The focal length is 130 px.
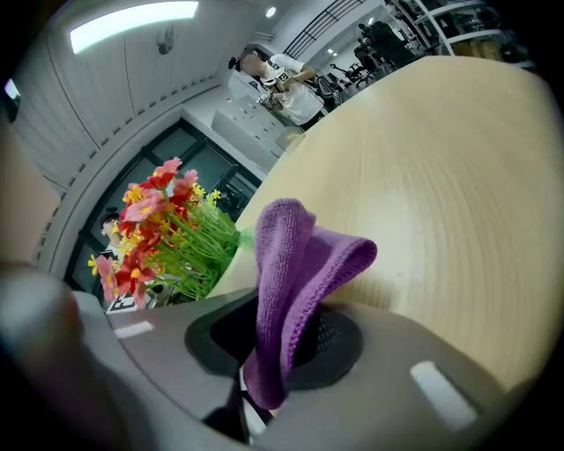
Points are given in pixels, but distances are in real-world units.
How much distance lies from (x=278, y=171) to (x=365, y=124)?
0.446 metres

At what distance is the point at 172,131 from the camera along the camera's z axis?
189.9cm

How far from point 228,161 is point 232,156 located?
0.137 metres

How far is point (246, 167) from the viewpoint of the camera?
2563 mm

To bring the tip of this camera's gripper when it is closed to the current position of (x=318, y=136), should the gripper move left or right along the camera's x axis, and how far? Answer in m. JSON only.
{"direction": "right", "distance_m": 0.169}

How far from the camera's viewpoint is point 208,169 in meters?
2.247

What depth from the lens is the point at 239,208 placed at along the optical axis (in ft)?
8.410

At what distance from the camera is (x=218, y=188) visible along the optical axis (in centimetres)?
233.7

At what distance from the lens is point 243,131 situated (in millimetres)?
1829

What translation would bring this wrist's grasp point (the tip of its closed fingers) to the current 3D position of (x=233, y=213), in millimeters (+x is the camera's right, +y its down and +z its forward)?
(-865, -267, 2379)

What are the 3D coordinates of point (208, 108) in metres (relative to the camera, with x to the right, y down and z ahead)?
(-1.375, -2.260, 1.911)

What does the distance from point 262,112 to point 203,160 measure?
1448 millimetres

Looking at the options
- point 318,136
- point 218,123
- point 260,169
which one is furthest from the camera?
point 260,169

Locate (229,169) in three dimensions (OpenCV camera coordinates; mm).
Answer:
(-994, -1108, 2465)

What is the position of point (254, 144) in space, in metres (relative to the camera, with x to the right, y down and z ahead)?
(-0.414, -1.330, 1.999)

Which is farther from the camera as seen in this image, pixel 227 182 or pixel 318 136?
pixel 227 182

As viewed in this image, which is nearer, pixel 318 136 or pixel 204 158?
pixel 318 136

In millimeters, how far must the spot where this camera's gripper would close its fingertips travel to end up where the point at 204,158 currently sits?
2886

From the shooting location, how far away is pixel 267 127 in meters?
2.060

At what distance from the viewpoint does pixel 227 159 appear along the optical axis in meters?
2.459

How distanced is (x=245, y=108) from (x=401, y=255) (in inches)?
110.26

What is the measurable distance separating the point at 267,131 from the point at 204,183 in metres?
1.459

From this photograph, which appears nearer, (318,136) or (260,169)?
(318,136)

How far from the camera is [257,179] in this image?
8.927ft

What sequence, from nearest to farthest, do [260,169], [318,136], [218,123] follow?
[318,136]
[218,123]
[260,169]

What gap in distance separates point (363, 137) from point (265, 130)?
92.67 inches
